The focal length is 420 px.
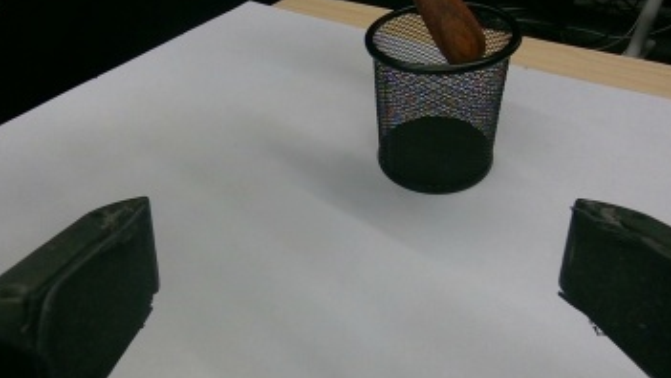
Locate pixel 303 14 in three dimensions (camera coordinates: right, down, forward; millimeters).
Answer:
(-46, -244, 575)

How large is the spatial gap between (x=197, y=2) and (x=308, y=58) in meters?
0.566

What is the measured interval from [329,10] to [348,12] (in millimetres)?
30

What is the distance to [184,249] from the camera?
0.912ft

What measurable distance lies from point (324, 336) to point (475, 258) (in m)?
0.099

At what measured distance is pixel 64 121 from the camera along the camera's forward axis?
413mm

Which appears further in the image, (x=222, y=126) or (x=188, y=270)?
(x=222, y=126)

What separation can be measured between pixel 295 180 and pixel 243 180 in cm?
4.1

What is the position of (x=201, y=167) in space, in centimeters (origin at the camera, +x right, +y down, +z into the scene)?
(-11.0, -1.8, 33.8)

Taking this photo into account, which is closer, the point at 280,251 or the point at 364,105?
the point at 280,251

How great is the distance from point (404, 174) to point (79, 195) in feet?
0.852

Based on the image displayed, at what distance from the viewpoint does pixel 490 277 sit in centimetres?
23.8

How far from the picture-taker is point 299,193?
30.3cm

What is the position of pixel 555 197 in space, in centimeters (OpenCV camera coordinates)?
(14.2, 0.6, 27.3)

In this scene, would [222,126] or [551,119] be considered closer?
[551,119]

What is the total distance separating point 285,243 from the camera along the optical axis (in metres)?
0.272

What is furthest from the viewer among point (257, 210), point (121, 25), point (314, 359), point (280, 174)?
point (121, 25)

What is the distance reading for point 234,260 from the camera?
26.6 centimetres

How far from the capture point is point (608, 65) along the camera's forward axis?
1.332 ft

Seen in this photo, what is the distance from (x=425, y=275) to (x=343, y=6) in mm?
458

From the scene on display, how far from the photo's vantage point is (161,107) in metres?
0.410

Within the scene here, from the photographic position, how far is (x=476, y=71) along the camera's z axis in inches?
8.76

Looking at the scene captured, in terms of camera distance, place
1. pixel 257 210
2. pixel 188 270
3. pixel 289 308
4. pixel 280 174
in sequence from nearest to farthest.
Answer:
pixel 289 308
pixel 188 270
pixel 257 210
pixel 280 174
